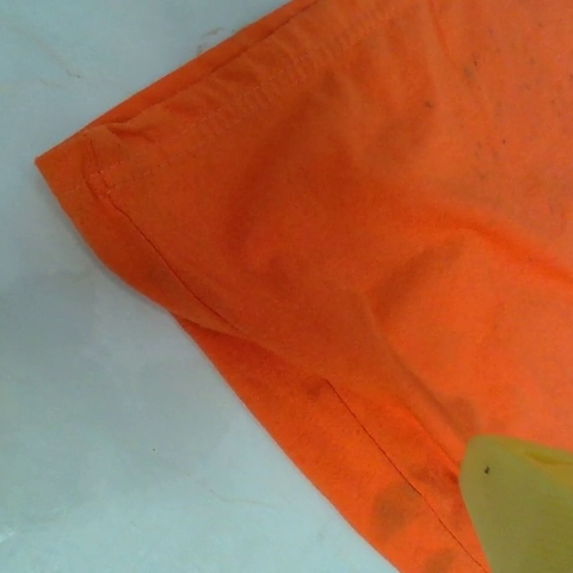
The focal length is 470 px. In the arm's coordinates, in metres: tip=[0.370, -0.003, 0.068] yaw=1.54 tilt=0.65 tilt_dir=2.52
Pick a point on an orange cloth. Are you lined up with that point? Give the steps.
Orange cloth: pixel (353, 196)
Going straight down, the gripper lands at: (158, 415)
Offset right in the picture: about 0.071 m
Offset up in the picture: about 0.072 m
Picture right, in the arm's axes = (cos(yaw), sin(yaw)) = (cos(1.54), sin(1.54)) = (0.031, 1.000)
Picture up, in the arm's axes = (-sin(yaw), cos(yaw)) = (-1.000, 0.031)
Move = offset right * picture right + offset up * picture up = 0.071 * (0.031, 1.000) + 0.072 * (-1.000, 0.031) = (-0.070, 0.073) m
Goal = tip + move = (0.370, -0.003) + (-0.070, 0.073) = (0.300, 0.070) m
Length of the move = sqrt((-0.070)^2 + 0.073^2) = 0.101 m
Lined up (within 0.02 m)? 0.101 >= 0.02, so no
